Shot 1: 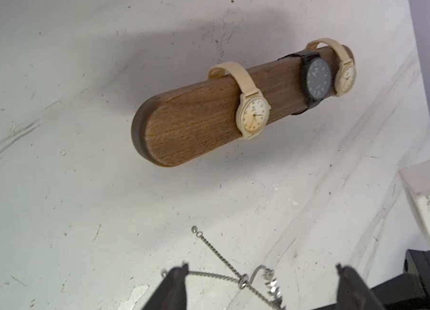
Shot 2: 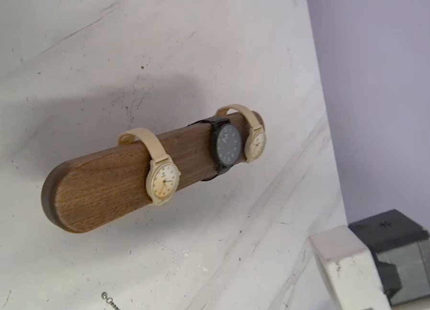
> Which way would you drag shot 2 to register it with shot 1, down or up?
up
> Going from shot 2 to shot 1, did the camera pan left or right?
left
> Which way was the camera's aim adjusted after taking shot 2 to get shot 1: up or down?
down
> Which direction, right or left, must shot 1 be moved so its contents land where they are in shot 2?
left
